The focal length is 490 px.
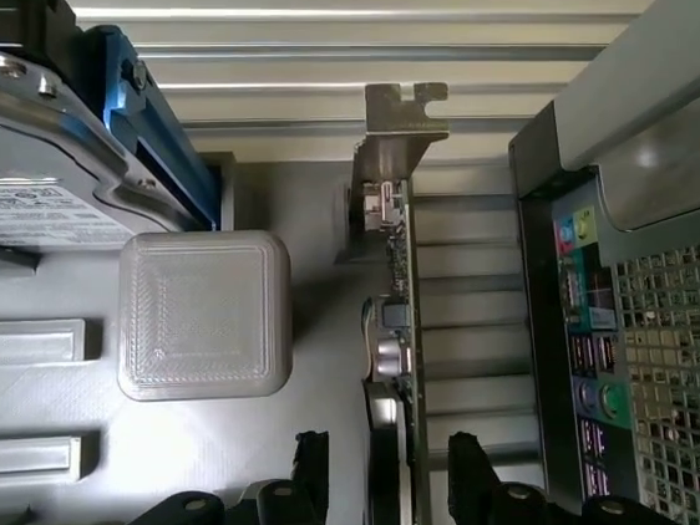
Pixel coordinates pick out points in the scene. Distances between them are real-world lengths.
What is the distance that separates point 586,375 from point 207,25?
24.3 cm

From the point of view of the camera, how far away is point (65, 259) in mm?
215

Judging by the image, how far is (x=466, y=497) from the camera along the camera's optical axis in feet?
0.344

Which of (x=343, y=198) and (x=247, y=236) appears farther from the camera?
(x=343, y=198)

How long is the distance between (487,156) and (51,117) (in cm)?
20.0

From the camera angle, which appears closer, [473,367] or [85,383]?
[85,383]

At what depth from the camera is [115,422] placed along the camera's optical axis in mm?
207

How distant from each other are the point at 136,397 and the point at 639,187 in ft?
0.557

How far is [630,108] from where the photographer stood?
147 millimetres

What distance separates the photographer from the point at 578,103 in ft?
0.572

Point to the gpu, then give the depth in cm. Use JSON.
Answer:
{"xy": [396, 332], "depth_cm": 15.3}

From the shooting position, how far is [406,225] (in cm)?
14.9

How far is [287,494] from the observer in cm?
9.4

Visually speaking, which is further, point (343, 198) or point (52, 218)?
point (343, 198)

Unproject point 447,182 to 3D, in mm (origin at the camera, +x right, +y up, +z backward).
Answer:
(48, 40, -242)

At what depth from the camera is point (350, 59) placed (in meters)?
0.249

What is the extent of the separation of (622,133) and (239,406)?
18.0 centimetres

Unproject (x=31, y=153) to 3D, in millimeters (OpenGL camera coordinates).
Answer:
(-68, 23, -103)
